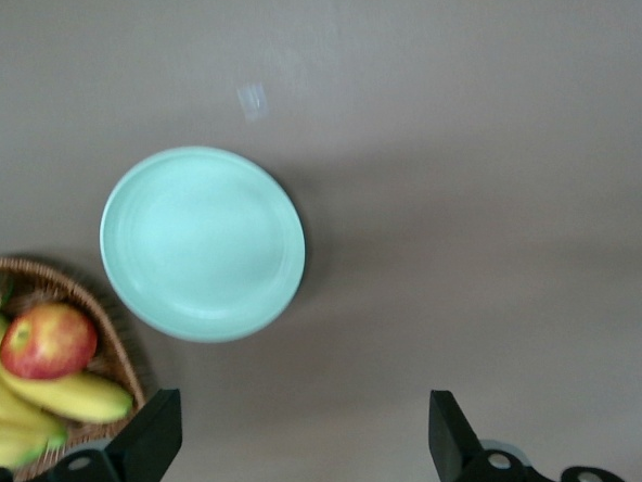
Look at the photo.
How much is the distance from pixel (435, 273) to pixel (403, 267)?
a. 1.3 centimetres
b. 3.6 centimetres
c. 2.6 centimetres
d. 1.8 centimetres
b
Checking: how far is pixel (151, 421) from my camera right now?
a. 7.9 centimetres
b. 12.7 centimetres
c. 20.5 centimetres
b
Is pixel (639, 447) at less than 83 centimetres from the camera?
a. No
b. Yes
b
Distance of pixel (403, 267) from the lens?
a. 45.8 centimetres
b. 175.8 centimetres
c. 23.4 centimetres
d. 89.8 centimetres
a
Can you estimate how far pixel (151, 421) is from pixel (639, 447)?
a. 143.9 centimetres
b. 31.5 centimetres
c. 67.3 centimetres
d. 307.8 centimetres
c
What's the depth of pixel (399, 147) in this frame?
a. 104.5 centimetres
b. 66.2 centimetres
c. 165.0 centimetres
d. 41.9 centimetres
d
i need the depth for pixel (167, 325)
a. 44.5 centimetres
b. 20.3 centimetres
a
